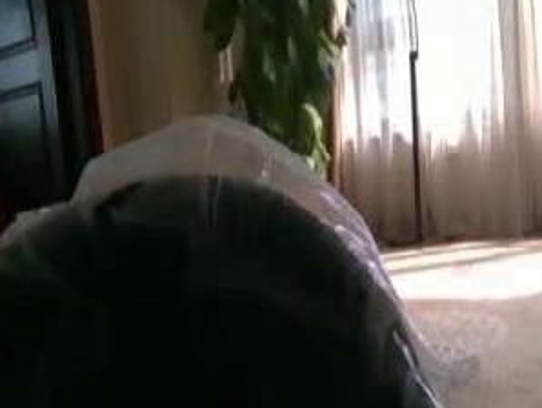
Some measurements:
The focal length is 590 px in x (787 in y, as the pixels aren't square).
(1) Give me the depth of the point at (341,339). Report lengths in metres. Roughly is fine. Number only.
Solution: 0.21
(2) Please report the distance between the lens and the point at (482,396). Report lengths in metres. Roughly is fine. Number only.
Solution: 1.27
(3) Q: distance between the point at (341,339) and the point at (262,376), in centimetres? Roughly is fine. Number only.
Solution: 3
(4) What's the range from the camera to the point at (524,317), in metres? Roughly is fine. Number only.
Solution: 1.72
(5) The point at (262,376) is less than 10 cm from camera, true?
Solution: nope
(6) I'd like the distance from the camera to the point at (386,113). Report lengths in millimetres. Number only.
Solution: 3456
